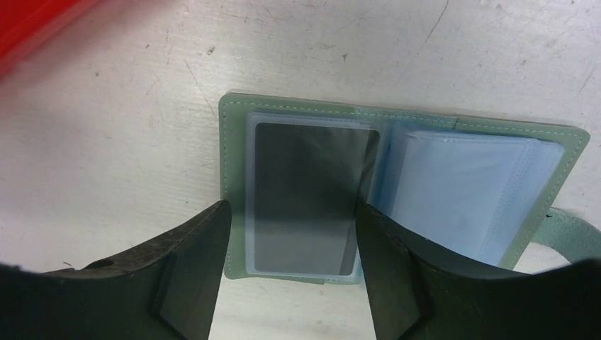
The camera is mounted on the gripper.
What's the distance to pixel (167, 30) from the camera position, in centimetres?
From where the picture was taken, pixel (167, 30) is about 12.3 centimetres away.

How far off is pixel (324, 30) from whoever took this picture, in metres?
The camera is separated from pixel (324, 30) by 0.120 metres.

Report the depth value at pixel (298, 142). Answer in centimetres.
The distance between the lens and pixel (298, 142) is 13.9 centimetres.

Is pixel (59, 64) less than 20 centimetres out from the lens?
Yes.

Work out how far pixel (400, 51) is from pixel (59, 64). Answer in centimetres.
Measured point to point, pixel (400, 51) and pixel (59, 64) are 14.4 centimetres apart.

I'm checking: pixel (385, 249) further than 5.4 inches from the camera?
No.

